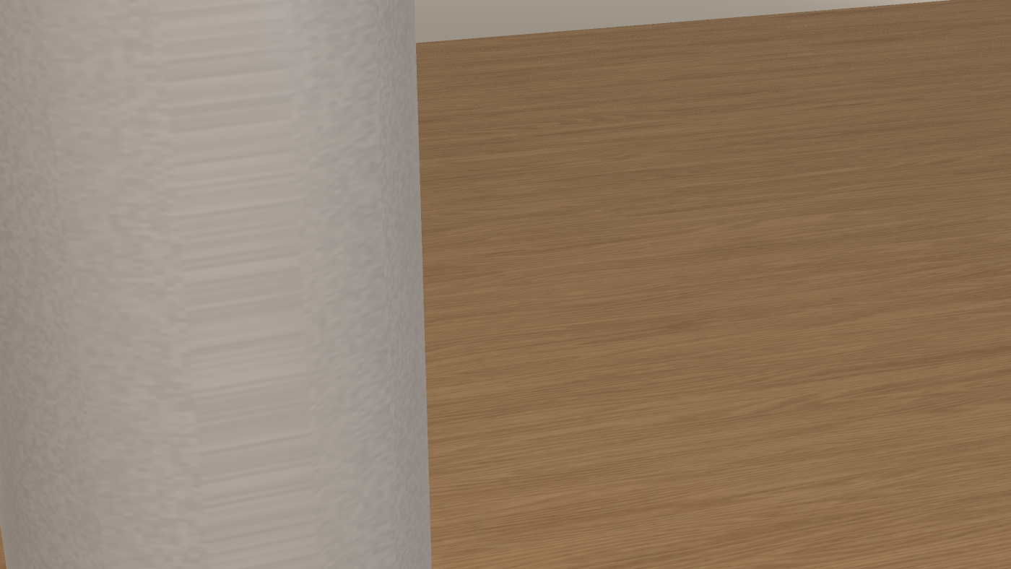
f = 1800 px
camera-to-surface at column 734, row 177 distance: 3.93 m.
z offset the surface at column 992, row 390 from the surface at column 133, row 458: 2.64 m.
dist the surface at column 992, row 390 to the surface at column 786, row 479: 0.49 m.
